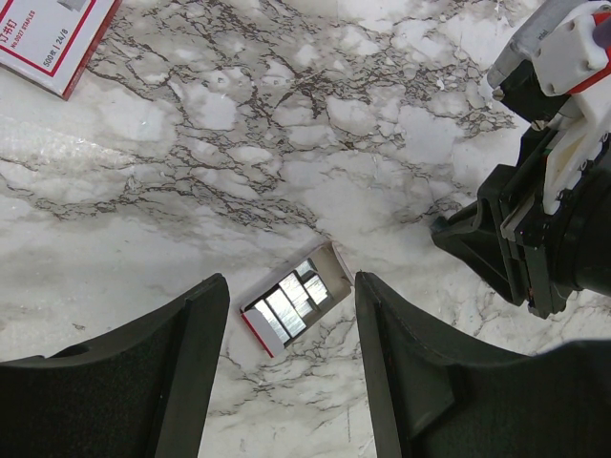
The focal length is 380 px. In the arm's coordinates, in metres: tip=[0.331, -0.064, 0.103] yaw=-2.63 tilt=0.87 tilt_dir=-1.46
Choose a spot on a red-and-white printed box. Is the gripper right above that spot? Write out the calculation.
Red-and-white printed box: pixel (50, 37)
Spot straight below the gripper: (234, 252)
Error right in the picture ~ -0.087 m
Error up in the picture ~ 0.107 m
Picture right, in the arm's axes = (cos(yaw), sin(yaw)) = (cos(-2.63), sin(-2.63)) = (-0.872, -0.490)
Picture up, in the arm's axes = (-sin(yaw), cos(yaw)) = (0.490, -0.872)
Move = error right * picture right + error up * picture up = -0.087 * (-0.872, -0.490) + 0.107 * (0.490, -0.872) = (0.128, -0.051) m
New position = tip + move = (0.331, -0.064) + (0.128, -0.051) = (0.459, -0.115) m
Distance to move = sqrt(0.128**2 + (-0.051)**2) = 0.138 m
Lined up (within 0.02 m)? 0.138 >= 0.02, so no
